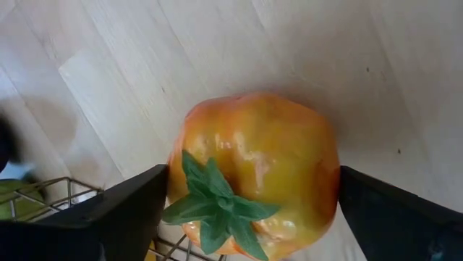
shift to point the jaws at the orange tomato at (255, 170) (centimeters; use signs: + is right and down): -0.2, -1.4
